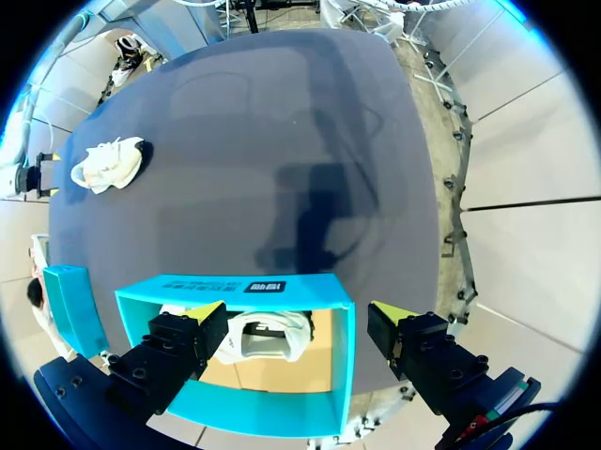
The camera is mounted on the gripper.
nearest pick (the point at [243, 353], the point at [456, 300]): The point at [243, 353].
the point at [405, 168] camera range: 0.341 meters.
the point at [265, 176] z-depth: 0.346 meters.
sensor-to-point at [404, 205] distance: 0.341 meters.
est. distance the point at [243, 353] to the point at [404, 205]: 0.376 meters.
distance camera to the point at [317, 107]: 0.344 meters.
